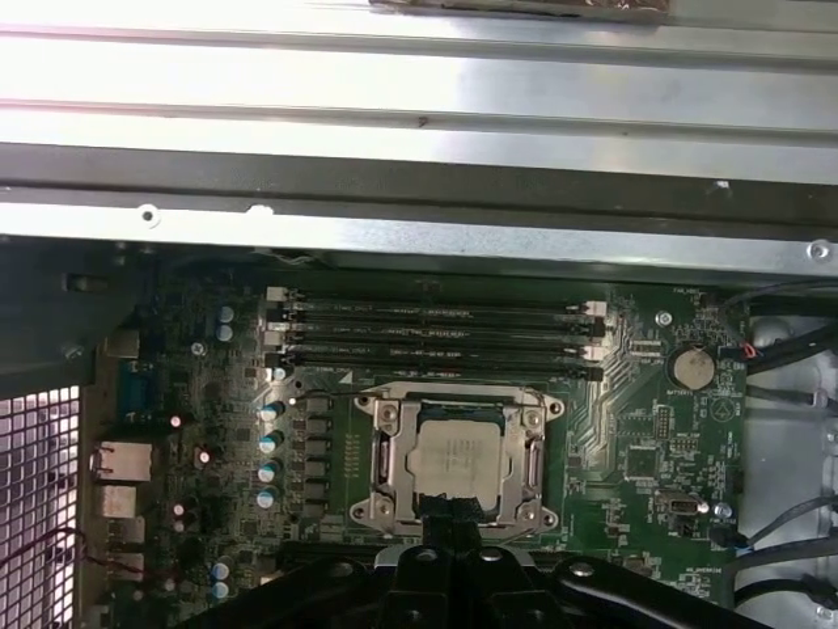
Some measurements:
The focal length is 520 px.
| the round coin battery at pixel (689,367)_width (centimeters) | 2.3 |
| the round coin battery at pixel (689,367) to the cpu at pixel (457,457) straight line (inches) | 4.8 |
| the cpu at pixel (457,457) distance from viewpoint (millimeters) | 251 |
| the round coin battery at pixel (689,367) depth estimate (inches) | 10.0 |
